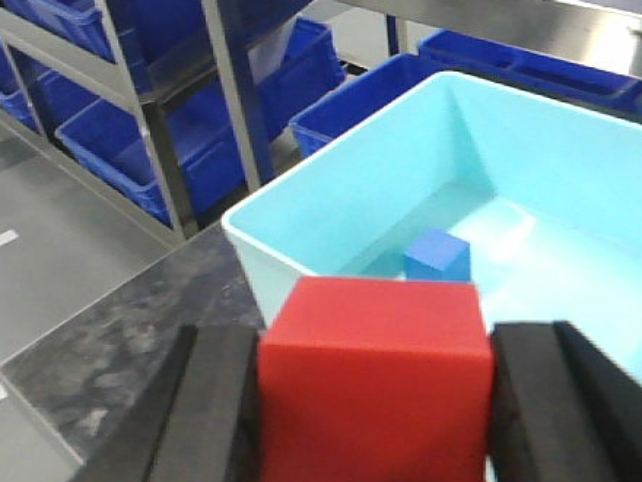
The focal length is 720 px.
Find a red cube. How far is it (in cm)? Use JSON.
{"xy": [372, 398], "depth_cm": 10.5}
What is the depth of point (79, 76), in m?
1.454
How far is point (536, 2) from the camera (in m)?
0.670
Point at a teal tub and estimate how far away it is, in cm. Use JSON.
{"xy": [345, 208], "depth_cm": 50.9}
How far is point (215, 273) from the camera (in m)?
0.544
